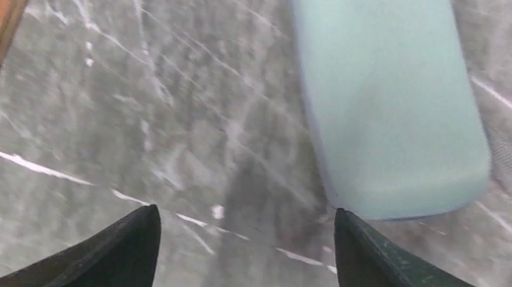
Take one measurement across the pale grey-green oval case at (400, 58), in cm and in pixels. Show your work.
True span ≈ 6.9 cm
Edges: (302, 82), (459, 44)
Span in pixels = √((459 - 302)² + (82 - 44)²) = 162 px
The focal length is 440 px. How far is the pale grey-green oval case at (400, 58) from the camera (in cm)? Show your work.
Depth = focal length × true span / span in pixels = 440 × 6.9 / 162 = 18.7 cm
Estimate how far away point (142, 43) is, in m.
0.261
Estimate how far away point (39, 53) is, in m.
0.269
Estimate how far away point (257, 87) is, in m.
0.247
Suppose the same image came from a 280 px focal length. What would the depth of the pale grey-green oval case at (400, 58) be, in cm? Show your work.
Depth = focal length × true span / span in pixels = 280 × 6.9 / 162 = 11.9 cm
